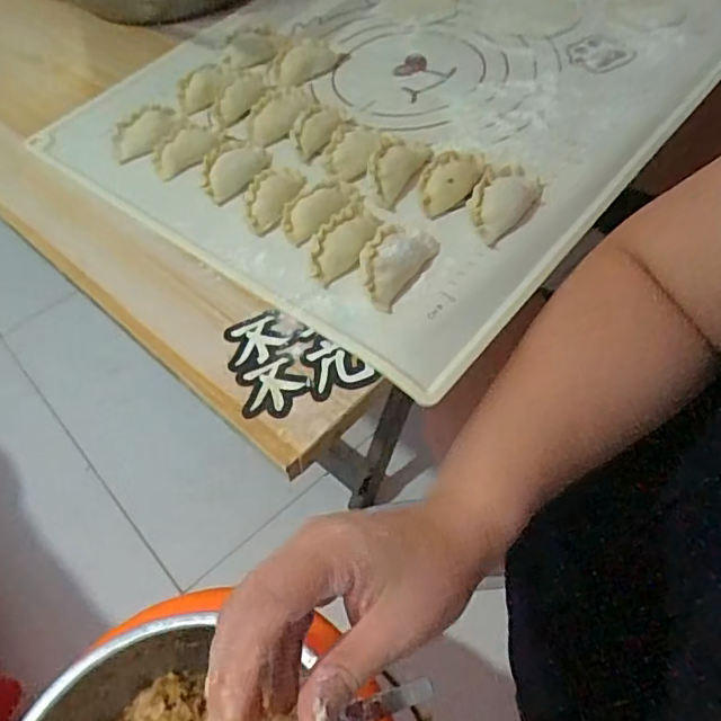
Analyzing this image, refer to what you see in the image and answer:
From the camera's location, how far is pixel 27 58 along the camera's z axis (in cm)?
57.0

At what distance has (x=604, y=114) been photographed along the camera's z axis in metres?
0.45

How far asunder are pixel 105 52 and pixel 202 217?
10.01 inches

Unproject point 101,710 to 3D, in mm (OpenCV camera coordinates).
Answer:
(-173, 234, 431)

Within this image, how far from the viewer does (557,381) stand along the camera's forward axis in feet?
1.07

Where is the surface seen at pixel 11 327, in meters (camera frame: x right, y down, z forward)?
(-0.609, -0.058, 1.124)

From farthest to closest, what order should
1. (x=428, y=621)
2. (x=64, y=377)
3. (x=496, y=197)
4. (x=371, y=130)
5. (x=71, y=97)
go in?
(x=64, y=377), (x=71, y=97), (x=371, y=130), (x=496, y=197), (x=428, y=621)

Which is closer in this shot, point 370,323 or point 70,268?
point 370,323

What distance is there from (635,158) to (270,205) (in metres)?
0.24

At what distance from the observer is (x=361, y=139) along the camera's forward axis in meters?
0.44

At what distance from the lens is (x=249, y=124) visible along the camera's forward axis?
460mm

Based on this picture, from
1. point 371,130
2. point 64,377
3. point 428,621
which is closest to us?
point 428,621

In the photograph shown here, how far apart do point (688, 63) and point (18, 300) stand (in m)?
1.08

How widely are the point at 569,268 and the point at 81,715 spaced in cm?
42.4

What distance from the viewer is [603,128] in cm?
44.3

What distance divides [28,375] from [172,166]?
0.85 meters

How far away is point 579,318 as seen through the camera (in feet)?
1.13

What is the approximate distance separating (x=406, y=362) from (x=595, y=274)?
120 millimetres

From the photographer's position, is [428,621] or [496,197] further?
[496,197]

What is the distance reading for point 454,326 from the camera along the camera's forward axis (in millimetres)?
359

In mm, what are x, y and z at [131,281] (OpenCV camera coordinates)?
(-144, -50, 403)

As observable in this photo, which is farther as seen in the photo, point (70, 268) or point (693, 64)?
point (693, 64)

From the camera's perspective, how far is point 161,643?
431 mm
